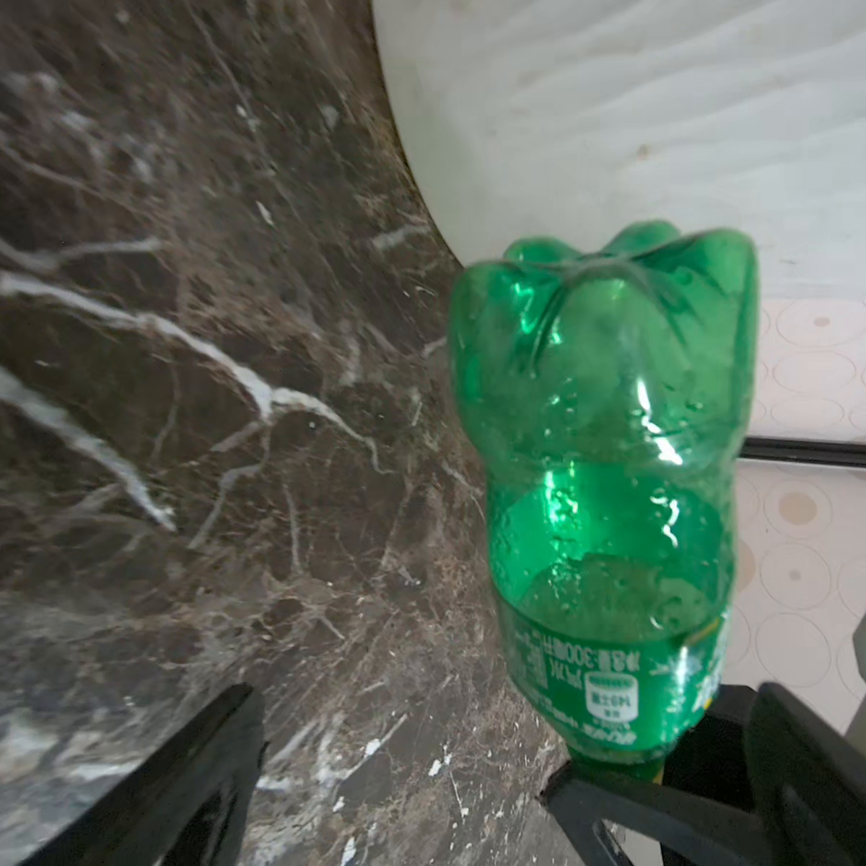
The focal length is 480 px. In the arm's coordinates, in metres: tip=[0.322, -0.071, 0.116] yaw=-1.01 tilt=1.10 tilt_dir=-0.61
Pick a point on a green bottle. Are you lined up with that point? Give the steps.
Green bottle: pixel (611, 654)
Going straight down, the gripper lands at: (179, 595)
Gap right in the image ≈ 0.015 m
Gap up in the image ≈ 0.008 m (as if seen from straight overhead; perspective puts the point's pixel below the landing spot)
Image right, in the arm's axes = (cos(yaw), sin(yaw)) = (cos(-1.01), sin(-1.01)) = (0.532, -0.847)
Image up, in the arm's axes = (-sin(yaw), cos(yaw)) = (0.847, 0.532)
Move = gap right * image right + gap up * image up = 0.015 * (0.532, -0.847) + 0.008 * (0.847, 0.532) = (0.015, -0.008) m
Goal = tip + move = (0.322, -0.071) + (0.015, -0.008) = (0.337, -0.079) m
Length of the move = sqrt(0.015^2 + (-0.008)^2) = 0.017 m
Lined up (within 0.02 m)? 0.017 < 0.02, so yes
